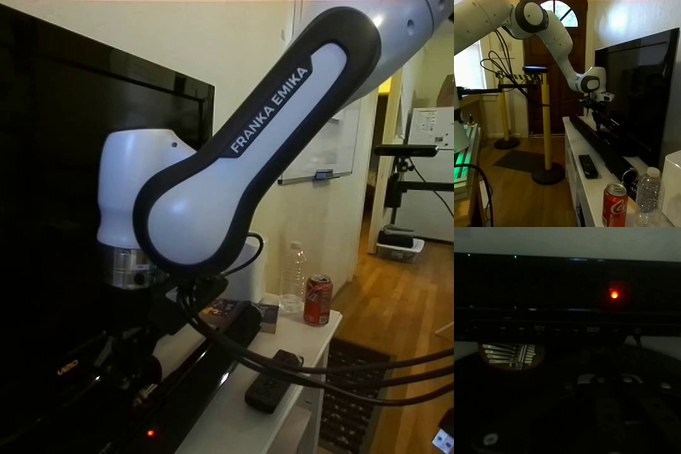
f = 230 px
farther from lens, the spot at (464, 250) or the red light at (614, 295)	The spot at (464, 250)
camera-to-small thumb piano at (512, 356) distance	23.7 cm
the spot at (570, 250) depth	22.0 cm
the spot at (491, 439)/the spot at (623, 245) farther from lens	The spot at (623, 245)
proximity winner the spot at (661, 253) vs the spot at (655, 262)	The spot at (655, 262)
sensor-to-spot at (628, 276) distance	17.6 cm
